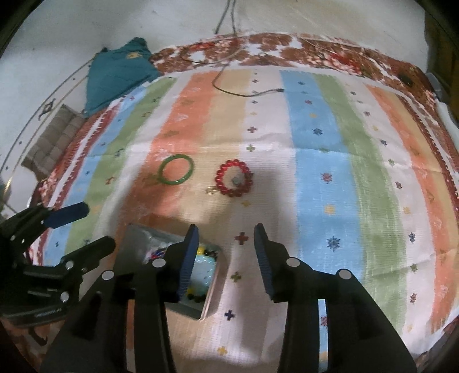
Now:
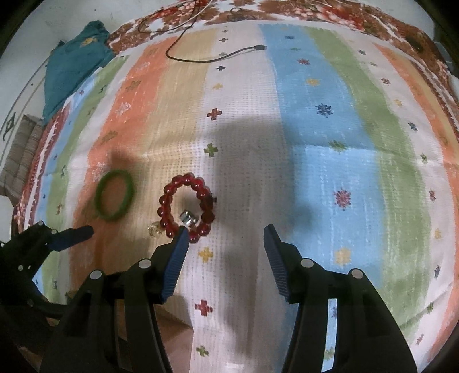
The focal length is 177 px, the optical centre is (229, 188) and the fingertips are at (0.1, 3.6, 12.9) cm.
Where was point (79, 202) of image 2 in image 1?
[140, 173]
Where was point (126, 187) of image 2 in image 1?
[188, 165]
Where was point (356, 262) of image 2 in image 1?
[339, 215]
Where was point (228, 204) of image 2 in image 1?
[261, 176]
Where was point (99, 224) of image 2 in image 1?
[160, 188]
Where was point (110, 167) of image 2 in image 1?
[172, 153]
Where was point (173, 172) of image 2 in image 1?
[225, 158]
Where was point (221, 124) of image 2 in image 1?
[256, 135]
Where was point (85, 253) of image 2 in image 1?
[141, 208]
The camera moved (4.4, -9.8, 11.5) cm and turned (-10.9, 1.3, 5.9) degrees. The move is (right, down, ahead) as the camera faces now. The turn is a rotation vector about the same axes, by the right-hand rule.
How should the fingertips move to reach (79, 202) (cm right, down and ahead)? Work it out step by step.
In image 1: (140, 173)
Lens distortion: too large to triangulate
Estimated depth ≈ 21.5 cm
Right of the camera ≈ -24.9 cm
Down from the camera ≈ 2.3 cm
From the fingertips = (right, down, depth) - fingertips = (-24.9, 2.3, 21.5) - (0.1, 3.6, 12.9) = (-25.0, -1.3, 8.6) cm
Between the fingers? no
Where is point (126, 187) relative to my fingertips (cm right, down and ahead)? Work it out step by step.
In image 1: (188, 165)
Lens distortion: too large to triangulate
Estimated depth ≈ 20.8 cm
Right of the camera ≈ -13.6 cm
Down from the camera ≈ -0.1 cm
From the fingertips = (right, down, depth) - fingertips = (-13.6, -0.1, 20.8) - (0.1, 3.6, 12.9) = (-13.7, -3.7, 7.9) cm
Between the fingers? no
